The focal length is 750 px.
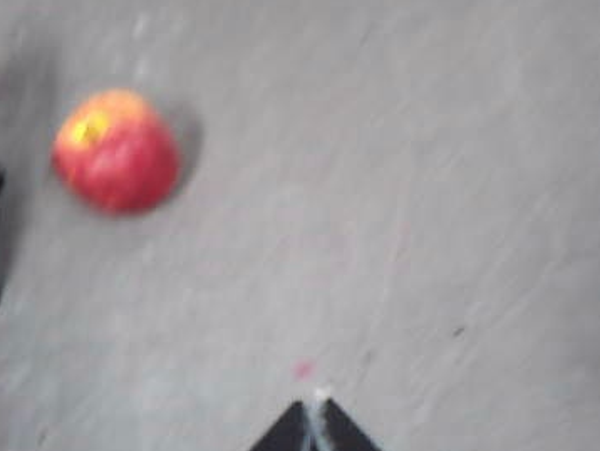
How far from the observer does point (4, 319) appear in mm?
500

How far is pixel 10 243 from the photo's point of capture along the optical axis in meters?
0.533

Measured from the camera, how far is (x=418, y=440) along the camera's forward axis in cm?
38.4

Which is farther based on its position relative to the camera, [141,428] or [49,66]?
[49,66]

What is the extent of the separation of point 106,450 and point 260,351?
10.4 cm

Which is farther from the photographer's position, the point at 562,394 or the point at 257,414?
the point at 257,414

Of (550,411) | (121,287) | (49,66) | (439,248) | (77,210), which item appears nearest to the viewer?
(550,411)

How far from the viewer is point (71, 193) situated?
0.544m

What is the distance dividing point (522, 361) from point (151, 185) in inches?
9.89

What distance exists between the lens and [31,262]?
52.0 cm

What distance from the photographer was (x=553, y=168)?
44.8cm

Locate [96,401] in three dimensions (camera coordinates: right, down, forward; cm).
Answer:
(-12.1, 10.5, 44.8)

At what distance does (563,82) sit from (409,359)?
0.206m

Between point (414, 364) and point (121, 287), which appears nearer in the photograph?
point (414, 364)

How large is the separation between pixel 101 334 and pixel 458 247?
0.227 m

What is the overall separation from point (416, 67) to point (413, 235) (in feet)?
0.432

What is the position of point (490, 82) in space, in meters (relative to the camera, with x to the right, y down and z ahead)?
(0.123, -0.092, 0.494)

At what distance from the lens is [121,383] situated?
450 mm

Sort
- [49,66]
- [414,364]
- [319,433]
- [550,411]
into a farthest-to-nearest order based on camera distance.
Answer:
[49,66] → [414,364] → [550,411] → [319,433]

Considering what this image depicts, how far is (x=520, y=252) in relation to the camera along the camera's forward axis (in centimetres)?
42.5

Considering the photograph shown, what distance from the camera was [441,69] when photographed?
51.1cm

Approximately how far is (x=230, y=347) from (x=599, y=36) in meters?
0.306

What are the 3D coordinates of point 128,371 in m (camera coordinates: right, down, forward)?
(-0.104, 0.088, 0.454)
